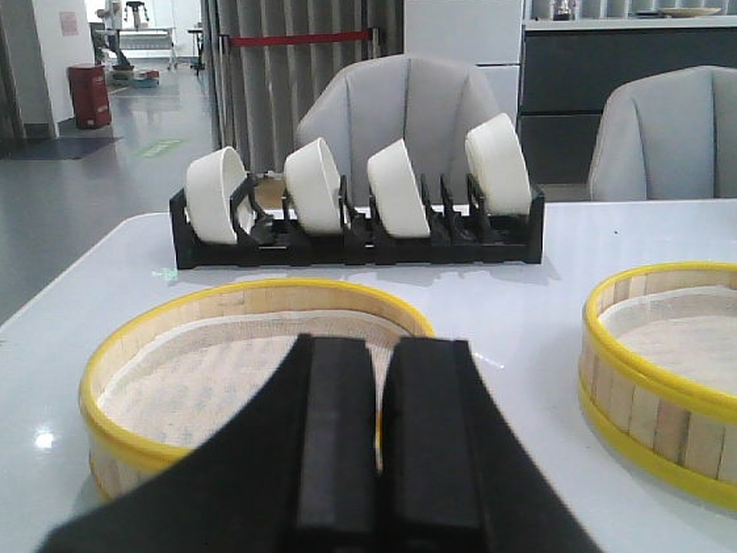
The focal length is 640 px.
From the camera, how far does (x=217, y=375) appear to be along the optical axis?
461 mm

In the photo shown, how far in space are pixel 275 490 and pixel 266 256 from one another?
65.5 centimetres

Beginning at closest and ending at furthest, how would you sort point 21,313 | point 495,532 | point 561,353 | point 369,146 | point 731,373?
point 495,532, point 731,373, point 561,353, point 21,313, point 369,146

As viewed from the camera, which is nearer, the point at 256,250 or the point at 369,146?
the point at 256,250

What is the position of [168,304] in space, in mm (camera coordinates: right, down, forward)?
(-147, 20, 482)

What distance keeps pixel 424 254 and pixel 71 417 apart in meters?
0.384

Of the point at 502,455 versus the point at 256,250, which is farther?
the point at 256,250

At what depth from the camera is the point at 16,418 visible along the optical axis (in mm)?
468

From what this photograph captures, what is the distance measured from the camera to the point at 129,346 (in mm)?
453

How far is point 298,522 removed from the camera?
0.244ft

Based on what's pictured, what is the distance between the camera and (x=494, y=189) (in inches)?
27.34

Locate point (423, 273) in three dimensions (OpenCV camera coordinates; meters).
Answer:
(0.060, -0.003, 0.693)

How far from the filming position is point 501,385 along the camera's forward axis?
48.7cm

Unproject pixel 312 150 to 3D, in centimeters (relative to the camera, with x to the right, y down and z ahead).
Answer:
(-6.4, -14.4, 72.7)

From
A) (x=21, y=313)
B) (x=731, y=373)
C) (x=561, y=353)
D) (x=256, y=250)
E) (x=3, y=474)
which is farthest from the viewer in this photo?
(x=256, y=250)

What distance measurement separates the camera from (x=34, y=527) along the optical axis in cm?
37.0

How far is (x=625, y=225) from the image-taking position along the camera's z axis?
826mm

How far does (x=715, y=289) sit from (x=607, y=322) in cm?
10.9

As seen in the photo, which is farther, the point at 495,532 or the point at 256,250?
the point at 256,250

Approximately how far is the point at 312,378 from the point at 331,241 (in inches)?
24.81

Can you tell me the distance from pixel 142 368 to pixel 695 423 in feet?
1.160

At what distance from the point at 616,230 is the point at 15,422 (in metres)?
0.674

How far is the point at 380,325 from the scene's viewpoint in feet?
1.603
